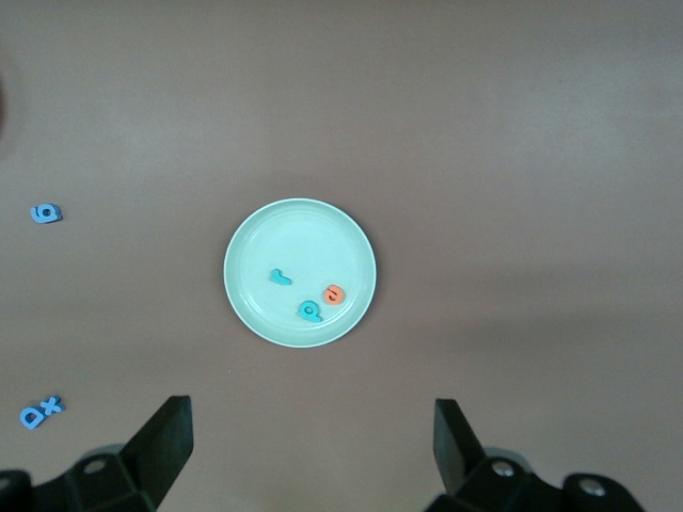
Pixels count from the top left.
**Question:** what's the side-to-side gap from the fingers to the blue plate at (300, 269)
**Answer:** Left by 44 mm

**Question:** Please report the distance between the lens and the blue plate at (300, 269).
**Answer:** 558 mm

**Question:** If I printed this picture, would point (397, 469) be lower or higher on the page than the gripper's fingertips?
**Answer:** Lower

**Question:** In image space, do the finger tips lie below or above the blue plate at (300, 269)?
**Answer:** Below

